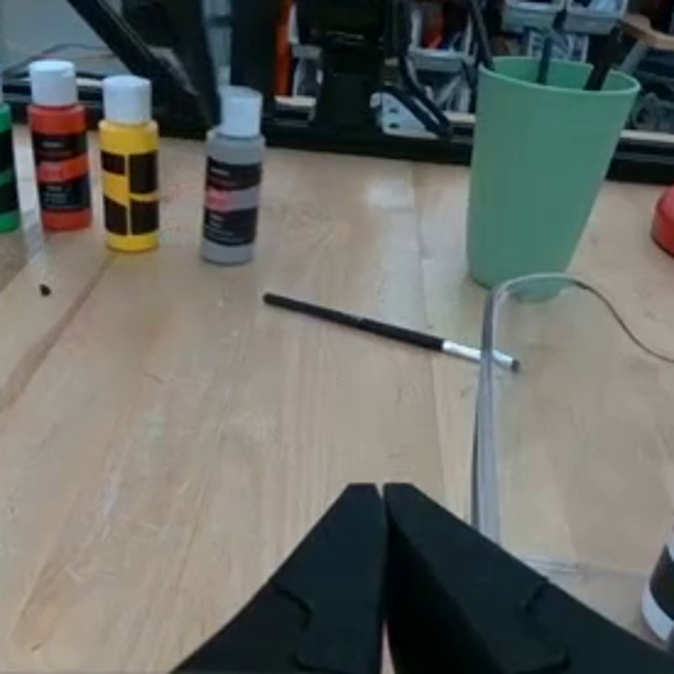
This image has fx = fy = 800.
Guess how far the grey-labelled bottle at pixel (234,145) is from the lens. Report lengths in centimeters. 44.0
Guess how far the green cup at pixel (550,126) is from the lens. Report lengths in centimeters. 41.8
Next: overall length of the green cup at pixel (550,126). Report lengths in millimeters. 121
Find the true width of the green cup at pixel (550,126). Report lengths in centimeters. 7.1
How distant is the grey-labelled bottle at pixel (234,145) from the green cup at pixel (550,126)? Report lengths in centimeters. 16.9
